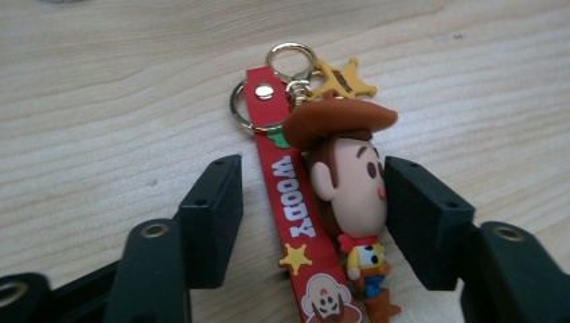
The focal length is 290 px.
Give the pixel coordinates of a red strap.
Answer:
[289,202]

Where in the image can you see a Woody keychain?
(348, 187)

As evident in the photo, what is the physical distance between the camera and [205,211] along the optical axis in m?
0.07

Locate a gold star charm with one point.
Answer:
(343, 81)

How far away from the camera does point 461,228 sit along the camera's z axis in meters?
0.07
